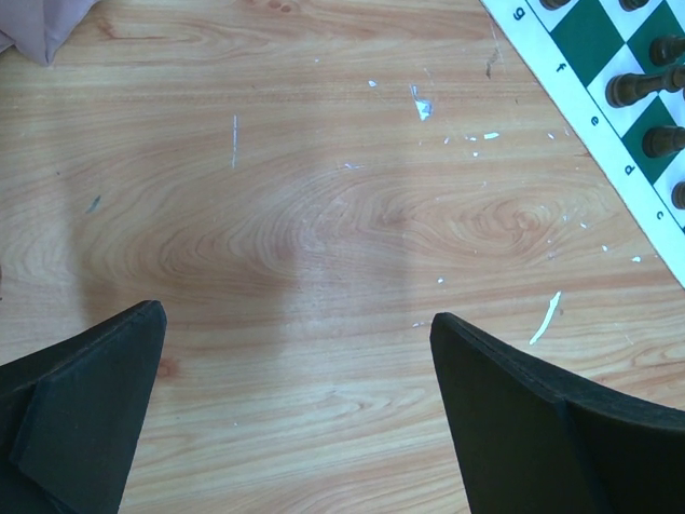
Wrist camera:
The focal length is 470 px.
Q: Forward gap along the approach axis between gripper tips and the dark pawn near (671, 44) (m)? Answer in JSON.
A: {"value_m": 0.176}
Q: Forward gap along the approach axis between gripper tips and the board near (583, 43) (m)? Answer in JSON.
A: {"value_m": 0.170}
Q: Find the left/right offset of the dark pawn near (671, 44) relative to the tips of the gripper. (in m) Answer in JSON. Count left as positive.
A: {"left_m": -0.204}
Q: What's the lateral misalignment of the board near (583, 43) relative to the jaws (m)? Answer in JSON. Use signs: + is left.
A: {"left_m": -0.152}
